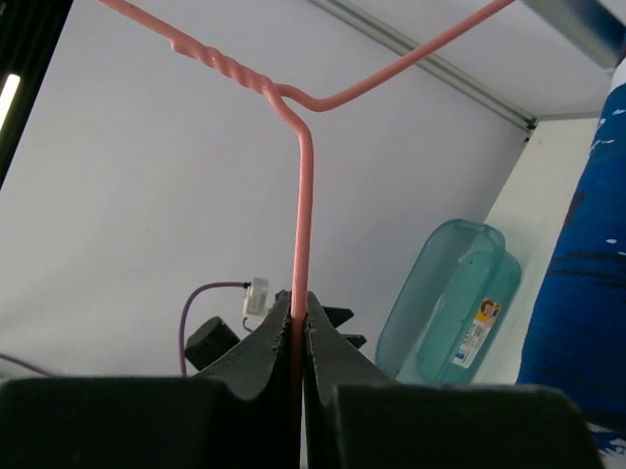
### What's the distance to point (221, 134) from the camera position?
83.0 cm.

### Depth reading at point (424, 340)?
89.8 cm.

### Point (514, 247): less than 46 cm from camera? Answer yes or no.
No.

